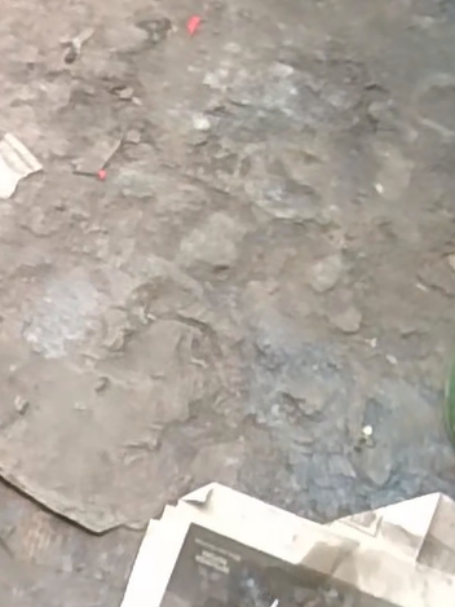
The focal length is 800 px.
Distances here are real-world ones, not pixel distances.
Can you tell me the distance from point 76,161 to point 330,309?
218 millimetres

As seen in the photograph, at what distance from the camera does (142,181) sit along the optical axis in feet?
1.907

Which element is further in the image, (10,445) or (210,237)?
(210,237)

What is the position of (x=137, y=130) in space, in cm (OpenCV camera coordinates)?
(-6.9, -13.3, 60.6)

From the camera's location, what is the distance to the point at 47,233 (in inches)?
22.23

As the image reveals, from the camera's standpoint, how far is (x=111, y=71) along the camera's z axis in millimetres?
627

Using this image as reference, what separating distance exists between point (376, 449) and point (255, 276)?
5.62 inches

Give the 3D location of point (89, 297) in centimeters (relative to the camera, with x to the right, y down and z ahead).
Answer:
(-9.3, -0.5, 54.0)

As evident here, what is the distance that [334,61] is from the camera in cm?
64.8

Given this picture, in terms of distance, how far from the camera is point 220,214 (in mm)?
575

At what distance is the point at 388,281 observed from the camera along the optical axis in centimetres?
56.3

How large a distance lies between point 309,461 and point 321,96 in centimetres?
29.2

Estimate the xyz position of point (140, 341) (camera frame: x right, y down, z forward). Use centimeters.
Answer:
(-5.8, 2.5, 53.1)

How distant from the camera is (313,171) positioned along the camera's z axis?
59.6cm

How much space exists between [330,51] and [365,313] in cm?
23.7

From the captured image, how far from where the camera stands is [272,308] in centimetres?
54.9

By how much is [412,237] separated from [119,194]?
21.5 centimetres

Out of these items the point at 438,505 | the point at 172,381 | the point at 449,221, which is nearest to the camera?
the point at 438,505

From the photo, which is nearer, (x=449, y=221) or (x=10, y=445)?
(x=10, y=445)

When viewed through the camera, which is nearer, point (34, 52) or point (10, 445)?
point (10, 445)

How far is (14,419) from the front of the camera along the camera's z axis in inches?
19.96

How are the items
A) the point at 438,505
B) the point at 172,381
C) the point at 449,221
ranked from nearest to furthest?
1. the point at 438,505
2. the point at 172,381
3. the point at 449,221

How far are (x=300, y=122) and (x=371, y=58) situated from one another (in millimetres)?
91
